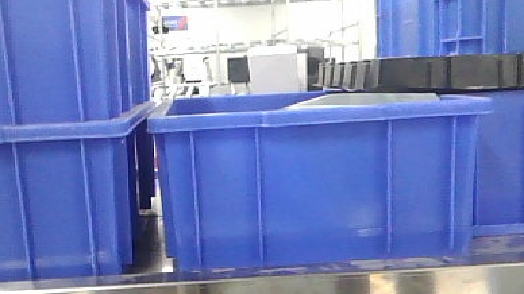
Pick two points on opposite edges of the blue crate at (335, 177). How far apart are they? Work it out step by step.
Actual span ≈ 32.1 cm
Opposite edges: (160, 185), (472, 172)
Apparent span = √((472 - 160)² + (185 - 172)²) = 312 px
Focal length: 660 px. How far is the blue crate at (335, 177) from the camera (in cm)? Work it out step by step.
Depth = focal length × actual span / apparent span = 660 × 32.1 / 312 = 67.9 cm
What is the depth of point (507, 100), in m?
0.773
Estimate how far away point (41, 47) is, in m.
0.645
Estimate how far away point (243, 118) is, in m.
0.665
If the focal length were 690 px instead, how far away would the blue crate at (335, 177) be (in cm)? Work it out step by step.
Depth = focal length × actual span / apparent span = 690 × 32.1 / 312 = 71.0 cm
